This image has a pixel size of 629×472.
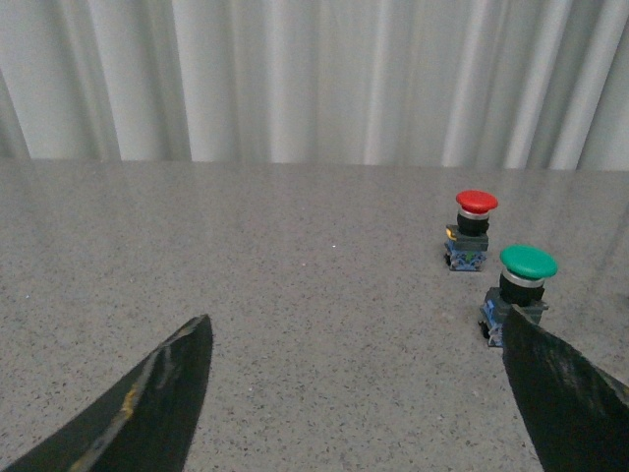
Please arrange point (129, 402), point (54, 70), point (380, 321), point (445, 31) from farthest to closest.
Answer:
point (54, 70) → point (445, 31) → point (380, 321) → point (129, 402)

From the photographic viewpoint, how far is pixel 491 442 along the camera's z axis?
234 mm

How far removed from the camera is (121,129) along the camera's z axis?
2.213 feet

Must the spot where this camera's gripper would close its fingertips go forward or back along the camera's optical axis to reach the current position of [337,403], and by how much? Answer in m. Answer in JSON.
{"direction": "forward", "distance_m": 0.155}

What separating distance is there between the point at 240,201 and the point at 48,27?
1.447 ft

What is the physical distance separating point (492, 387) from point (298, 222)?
29.2 cm

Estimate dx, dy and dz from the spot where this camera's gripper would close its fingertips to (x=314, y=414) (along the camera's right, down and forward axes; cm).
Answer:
(-0.9, 8.9, 14.8)

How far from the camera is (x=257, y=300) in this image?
35.4 cm

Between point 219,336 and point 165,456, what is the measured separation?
0.802 ft

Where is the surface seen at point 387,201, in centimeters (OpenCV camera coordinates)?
(10.4, -5.7, 55.3)

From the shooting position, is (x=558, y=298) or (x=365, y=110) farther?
(x=365, y=110)

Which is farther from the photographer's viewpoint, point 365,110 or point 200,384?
point 365,110

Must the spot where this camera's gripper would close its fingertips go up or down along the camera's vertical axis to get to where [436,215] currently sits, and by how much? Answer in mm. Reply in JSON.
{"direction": "up", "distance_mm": 55}

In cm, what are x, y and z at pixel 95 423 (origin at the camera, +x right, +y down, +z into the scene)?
(-3.5, 2.9, 6.3)

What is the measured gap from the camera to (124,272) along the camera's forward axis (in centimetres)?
39.3

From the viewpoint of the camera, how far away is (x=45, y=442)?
2.38 inches

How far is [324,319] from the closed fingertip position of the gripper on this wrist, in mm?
234

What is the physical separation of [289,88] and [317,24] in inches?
4.19

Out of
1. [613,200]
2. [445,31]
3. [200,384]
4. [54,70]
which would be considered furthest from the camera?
[54,70]

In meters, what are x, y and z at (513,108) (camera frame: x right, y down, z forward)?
(0.336, -0.224, 0.656)

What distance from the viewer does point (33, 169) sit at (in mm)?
677

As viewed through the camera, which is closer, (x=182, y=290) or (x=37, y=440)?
(x=37, y=440)

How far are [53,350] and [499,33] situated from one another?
0.70 meters

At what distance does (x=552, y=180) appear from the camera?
0.64m

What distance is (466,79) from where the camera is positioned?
2.023ft

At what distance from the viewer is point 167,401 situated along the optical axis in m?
0.07

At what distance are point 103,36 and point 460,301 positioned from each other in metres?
0.64
